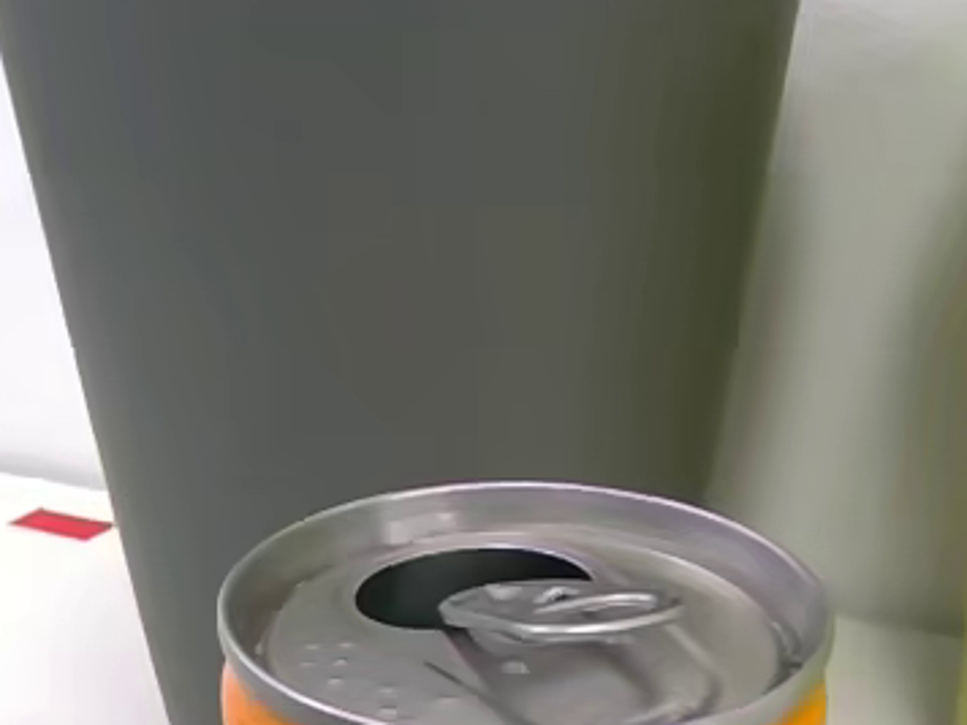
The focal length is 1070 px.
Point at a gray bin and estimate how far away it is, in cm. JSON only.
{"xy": [316, 115], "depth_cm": 18.2}
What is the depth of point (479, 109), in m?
0.184
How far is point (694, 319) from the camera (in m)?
0.236
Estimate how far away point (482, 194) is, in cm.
19.2
